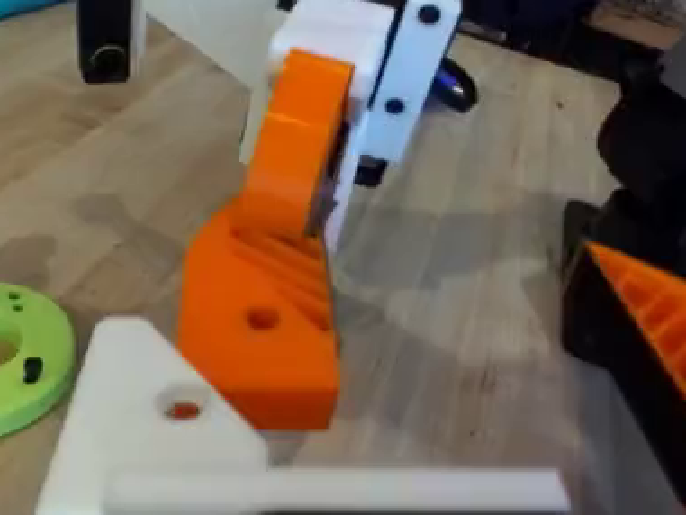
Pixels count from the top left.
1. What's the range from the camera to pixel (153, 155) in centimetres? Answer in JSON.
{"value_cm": 50.2}
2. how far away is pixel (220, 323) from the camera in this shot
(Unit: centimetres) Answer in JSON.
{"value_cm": 14.7}
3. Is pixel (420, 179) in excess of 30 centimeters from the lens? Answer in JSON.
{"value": true}
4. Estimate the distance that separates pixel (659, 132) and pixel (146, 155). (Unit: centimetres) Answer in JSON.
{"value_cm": 35.3}
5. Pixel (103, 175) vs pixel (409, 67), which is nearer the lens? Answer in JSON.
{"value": "pixel (409, 67)"}
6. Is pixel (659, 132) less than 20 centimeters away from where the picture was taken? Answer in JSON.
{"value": false}
